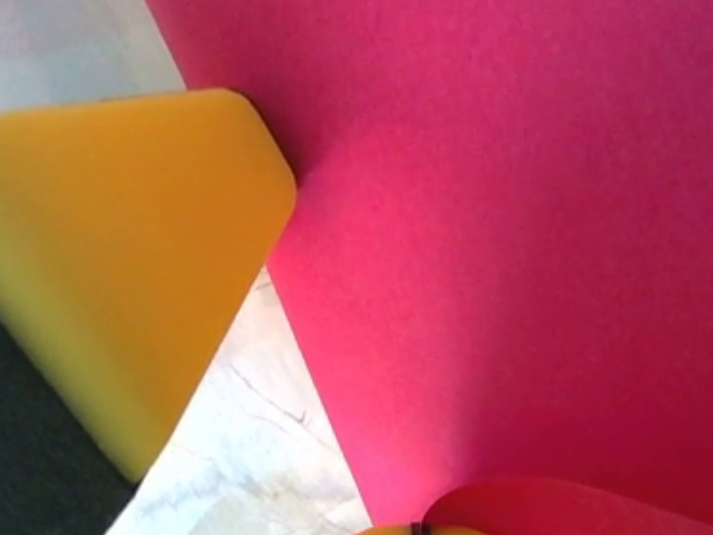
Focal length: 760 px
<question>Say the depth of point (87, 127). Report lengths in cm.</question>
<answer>Approximately 6.8 centimeters</answer>
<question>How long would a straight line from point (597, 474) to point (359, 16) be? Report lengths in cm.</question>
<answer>Approximately 5.1 centimeters</answer>
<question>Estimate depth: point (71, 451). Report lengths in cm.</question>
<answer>Approximately 6.6 centimeters</answer>
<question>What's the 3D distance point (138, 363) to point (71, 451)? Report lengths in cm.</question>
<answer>Approximately 0.9 centimeters</answer>
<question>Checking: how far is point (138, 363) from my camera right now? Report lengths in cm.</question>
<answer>Approximately 6.8 centimeters</answer>
